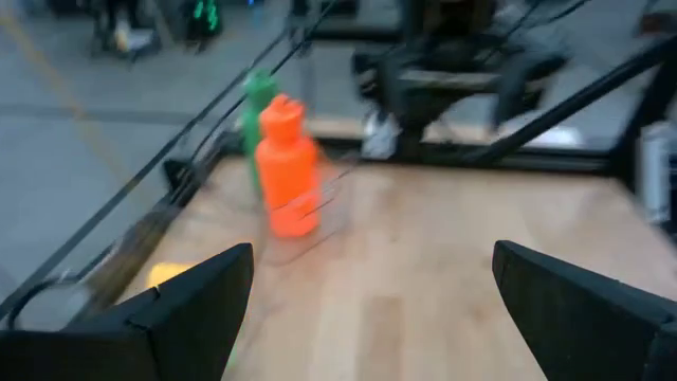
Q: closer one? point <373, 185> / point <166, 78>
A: point <373, 185>
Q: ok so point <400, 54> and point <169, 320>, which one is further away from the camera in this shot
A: point <400, 54>
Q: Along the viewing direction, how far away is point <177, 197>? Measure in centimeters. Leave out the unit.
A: 54.8
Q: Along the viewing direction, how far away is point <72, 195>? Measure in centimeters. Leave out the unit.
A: 189.7
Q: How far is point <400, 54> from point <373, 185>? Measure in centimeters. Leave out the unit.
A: 28.9
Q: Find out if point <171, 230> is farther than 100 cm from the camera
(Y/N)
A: N
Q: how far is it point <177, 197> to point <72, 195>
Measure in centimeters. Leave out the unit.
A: 183.4
